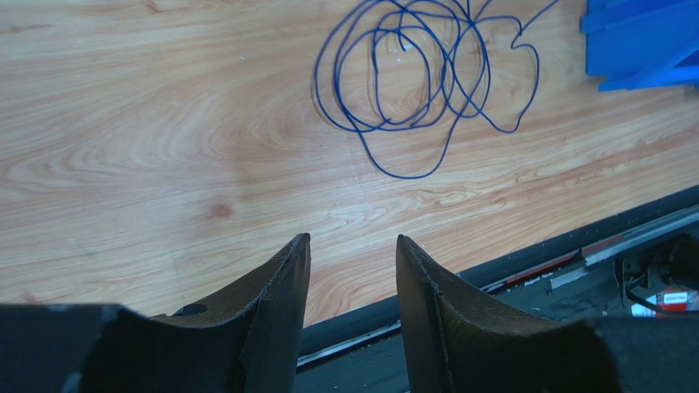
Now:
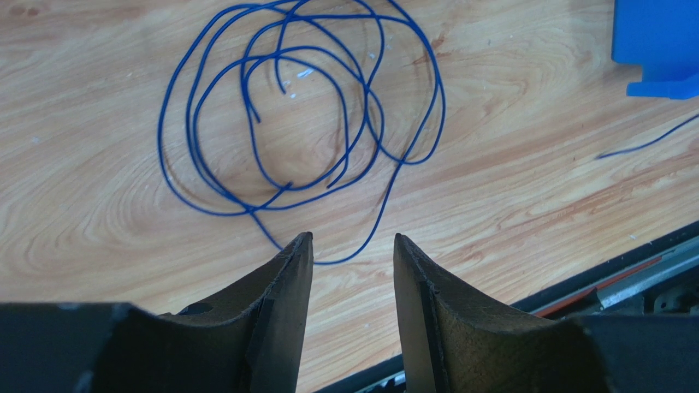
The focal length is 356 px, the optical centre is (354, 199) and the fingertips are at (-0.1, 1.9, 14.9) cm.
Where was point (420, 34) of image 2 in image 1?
[478, 35]
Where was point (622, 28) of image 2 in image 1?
[592, 51]
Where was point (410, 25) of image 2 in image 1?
[474, 28]
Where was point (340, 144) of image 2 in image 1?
[423, 98]
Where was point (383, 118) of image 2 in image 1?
[452, 84]
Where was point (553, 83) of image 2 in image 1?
[551, 82]
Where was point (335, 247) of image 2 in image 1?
[410, 173]
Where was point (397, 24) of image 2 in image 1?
[464, 26]
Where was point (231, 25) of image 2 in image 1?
[371, 8]
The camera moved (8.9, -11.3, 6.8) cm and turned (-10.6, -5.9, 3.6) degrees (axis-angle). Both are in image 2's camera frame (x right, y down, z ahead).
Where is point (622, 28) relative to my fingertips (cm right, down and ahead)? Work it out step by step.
Same point in image 1: (592, 51)
Lens distortion: small
With the camera's turn undone = (592, 51) rotated by (10.6, 5.9, -3.6) degrees = (667, -71)
Shift in y = -71 − 28 = -99 px
Pixels from centre = -71 − 199 = -270 px
Depth = (focal length × move down − pixels from centre × move ahead) ÷ shift = (356 × (-11.3) − (-270) × 6.8) ÷ (-99) = (-4022.8 − (-1836)) ÷ (-99) = -2186.8 ÷ (-99) = 22.1 cm
Right of the camera ≈ 16.9 cm
Down from the camera ≈ -10.8 cm
Offset = (right, down, depth) − fingertips = (16.9, -10.8, 22.1) − (-0.1, 1.9, 14.9) = (17.0, -12.7, 7.2) cm
Between the fingers? no
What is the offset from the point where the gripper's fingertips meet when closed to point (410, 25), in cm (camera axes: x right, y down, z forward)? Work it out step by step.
Same point in image 1: (474, 28)
Lens distortion: small
With the camera's turn undone = (474, 28) rotated by (10.6, 5.9, -3.6) degrees = (519, -82)
Shift in x = 519 − 410 = 109 px
Pixels from centre = 519 − 354 = 165 px
Depth = (focal length × move right − pixels from centre × move ahead) ÷ shift = (356 × 8.9 − 165 × 6.8) ÷ 109 = (3168.4 − 1122) ÷ 109 = 2046.4 ÷ 109 = 18.8 cm
Right of the camera = (x − centre x) × depth ÷ focal length = (410 − 354) × 18.8 ÷ 356 = 3.0 cm
Down from the camera = (y − centre y) × depth ÷ focal length = (25 − 199) × 18.8 ÷ 356 = -9.2 cm
Offset = (right, down, depth) − fingertips = (3.0, -9.2, 18.8) − (-0.1, 1.9, 14.9) = (3.1, -11.1, 3.9) cm
Between the fingers? no
